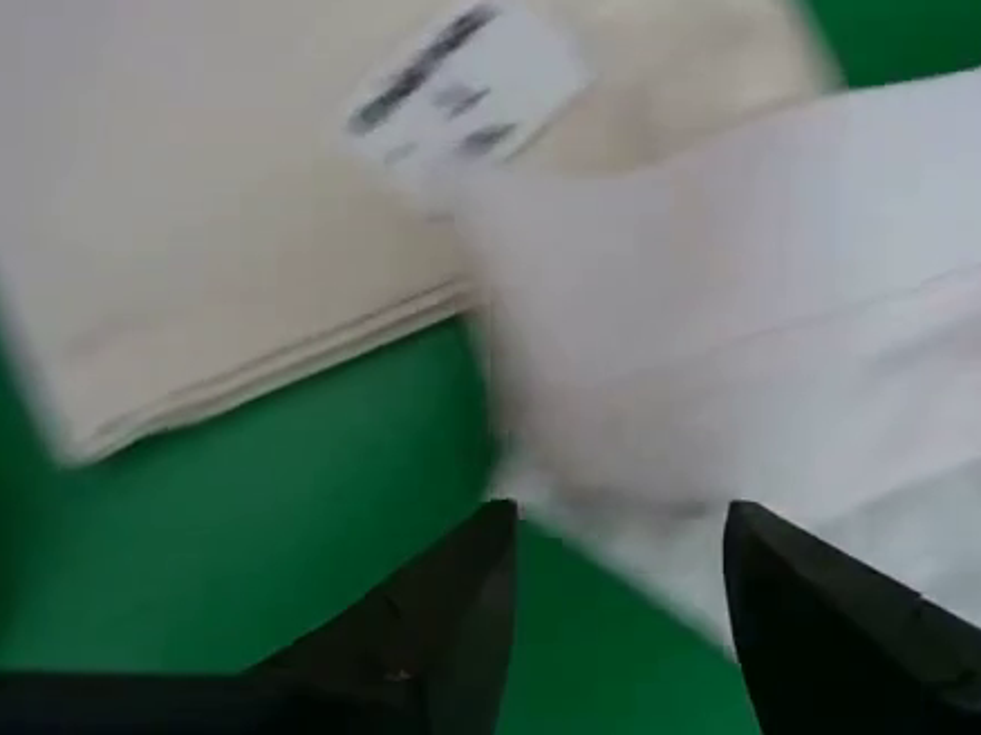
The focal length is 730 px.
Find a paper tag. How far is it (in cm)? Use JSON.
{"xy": [464, 99], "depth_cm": 14.9}
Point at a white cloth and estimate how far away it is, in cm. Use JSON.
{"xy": [872, 321], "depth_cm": 15.5}
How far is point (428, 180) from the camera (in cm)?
14.5
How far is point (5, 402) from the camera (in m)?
0.13
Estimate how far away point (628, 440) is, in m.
0.15
